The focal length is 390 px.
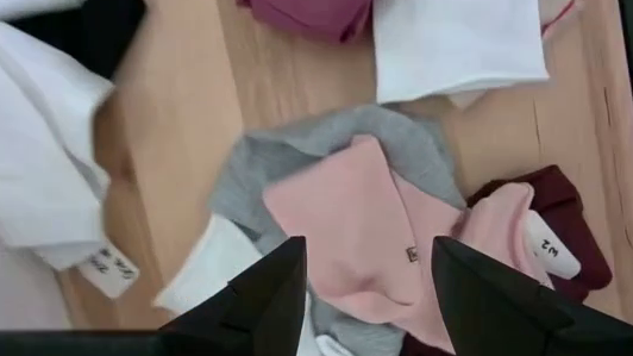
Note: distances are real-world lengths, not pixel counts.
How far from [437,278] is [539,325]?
0.034 metres

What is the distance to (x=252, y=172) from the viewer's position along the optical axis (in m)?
0.252

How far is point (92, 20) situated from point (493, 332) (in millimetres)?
293

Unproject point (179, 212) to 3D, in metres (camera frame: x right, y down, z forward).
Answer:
(-0.098, 0.025, 0.277)

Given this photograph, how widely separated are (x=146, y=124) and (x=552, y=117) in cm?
26.4

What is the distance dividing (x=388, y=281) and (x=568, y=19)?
0.180m

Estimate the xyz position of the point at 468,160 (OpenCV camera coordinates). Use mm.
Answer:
(93, -11, 233)

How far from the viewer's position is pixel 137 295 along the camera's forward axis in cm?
29.0

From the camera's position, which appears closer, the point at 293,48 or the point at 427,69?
the point at 427,69

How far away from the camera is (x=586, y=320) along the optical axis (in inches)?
2.34

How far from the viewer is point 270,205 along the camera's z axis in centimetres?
23.7

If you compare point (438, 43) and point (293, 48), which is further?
point (293, 48)

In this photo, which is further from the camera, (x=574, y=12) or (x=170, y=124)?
(x=170, y=124)

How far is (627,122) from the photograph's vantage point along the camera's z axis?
0.696ft

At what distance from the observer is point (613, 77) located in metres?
0.212

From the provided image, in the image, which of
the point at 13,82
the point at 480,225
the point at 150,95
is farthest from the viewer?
the point at 150,95

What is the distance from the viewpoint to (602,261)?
8.25 inches

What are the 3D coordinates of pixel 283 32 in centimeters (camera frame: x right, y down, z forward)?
(-2.1, -9.3, 25.1)

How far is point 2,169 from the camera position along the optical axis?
0.800 ft

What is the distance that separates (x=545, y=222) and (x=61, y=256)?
314 mm

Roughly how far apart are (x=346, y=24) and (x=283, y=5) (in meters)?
0.037

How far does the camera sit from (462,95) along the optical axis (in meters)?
0.226

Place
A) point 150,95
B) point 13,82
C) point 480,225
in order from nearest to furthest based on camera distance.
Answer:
point 480,225 → point 13,82 → point 150,95
